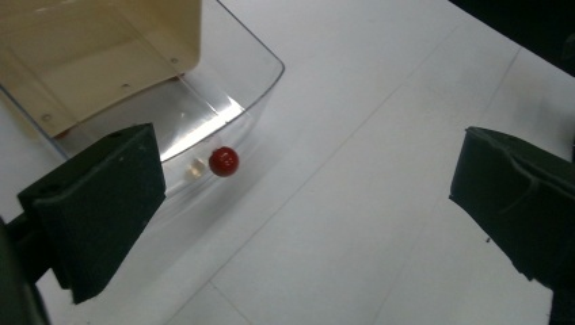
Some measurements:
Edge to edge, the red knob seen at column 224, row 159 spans 1.6 centimetres.
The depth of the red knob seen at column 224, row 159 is 16.3 centimetres.
